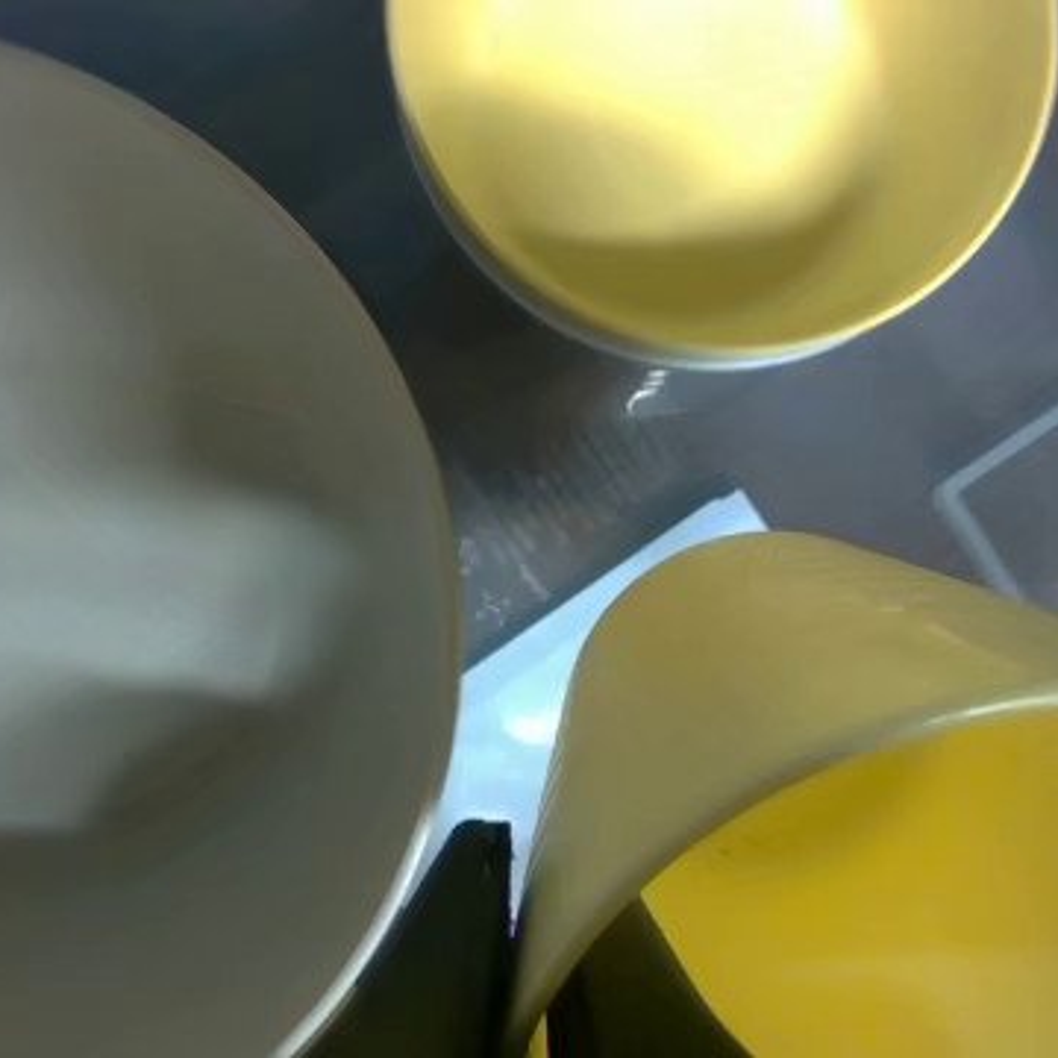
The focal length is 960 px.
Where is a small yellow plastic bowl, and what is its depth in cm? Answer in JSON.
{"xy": [724, 166], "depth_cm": 21.2}
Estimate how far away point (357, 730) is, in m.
0.167
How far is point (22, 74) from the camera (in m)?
0.131
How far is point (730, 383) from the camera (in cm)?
23.3
